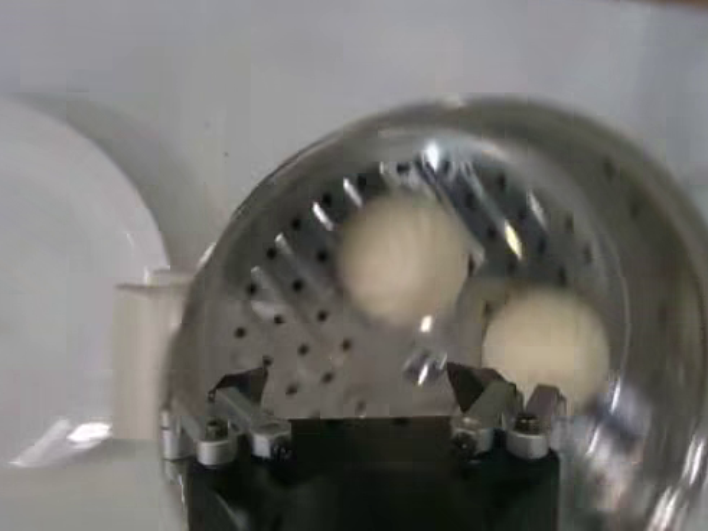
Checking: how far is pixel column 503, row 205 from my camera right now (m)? The depth is 0.288 m.
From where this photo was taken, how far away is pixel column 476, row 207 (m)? It's roughly 0.289 m from the lens.
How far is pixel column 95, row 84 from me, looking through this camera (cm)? It's 37.9 cm away.
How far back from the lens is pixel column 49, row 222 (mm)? Its depth is about 390 mm.
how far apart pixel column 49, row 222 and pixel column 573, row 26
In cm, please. I'd say 48.0 cm.
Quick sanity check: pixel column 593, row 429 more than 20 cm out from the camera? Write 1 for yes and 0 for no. 1
